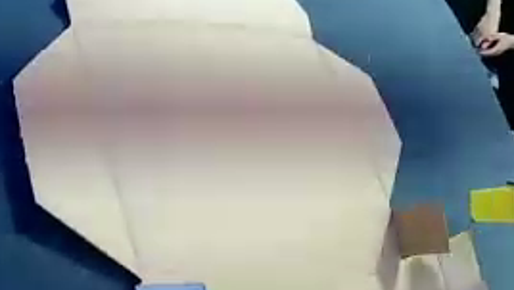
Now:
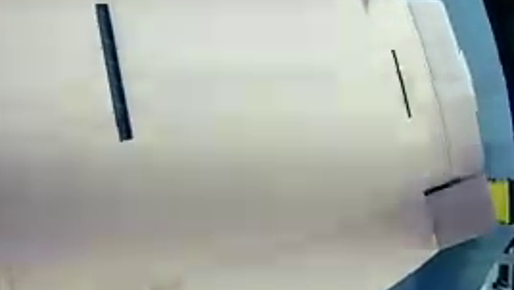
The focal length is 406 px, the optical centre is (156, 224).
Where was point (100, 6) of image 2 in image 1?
out of view
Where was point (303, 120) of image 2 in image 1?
out of view
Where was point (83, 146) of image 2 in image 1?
out of view
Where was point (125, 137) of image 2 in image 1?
out of view
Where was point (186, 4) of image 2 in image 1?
out of view
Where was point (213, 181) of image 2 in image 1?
out of view
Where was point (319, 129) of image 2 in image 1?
out of view
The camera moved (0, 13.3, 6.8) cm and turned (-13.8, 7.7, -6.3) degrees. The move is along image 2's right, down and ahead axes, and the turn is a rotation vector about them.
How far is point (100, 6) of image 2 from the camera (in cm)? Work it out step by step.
In image 1: out of view, so can't triangulate
Estimated depth ≈ 11.1 cm
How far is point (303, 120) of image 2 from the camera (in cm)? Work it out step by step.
In image 1: out of view, so can't triangulate
Estimated depth ≈ 15.4 cm
